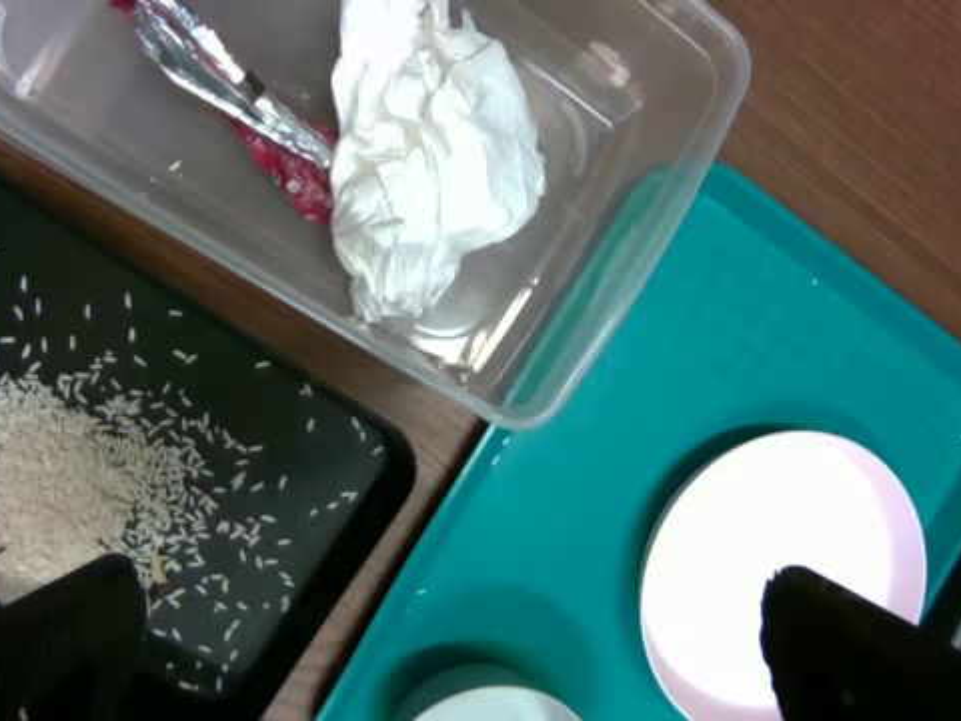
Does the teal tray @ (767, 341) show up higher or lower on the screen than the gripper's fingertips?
Higher
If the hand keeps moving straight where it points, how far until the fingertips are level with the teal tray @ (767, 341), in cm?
Around 28.2cm
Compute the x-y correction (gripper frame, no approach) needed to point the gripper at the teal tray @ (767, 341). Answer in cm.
18.5cm to the right, 8.6cm down
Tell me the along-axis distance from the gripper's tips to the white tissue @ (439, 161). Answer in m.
Around 0.233m
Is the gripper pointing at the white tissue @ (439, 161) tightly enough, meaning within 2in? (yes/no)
Yes
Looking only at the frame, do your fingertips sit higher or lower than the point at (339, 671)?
Higher
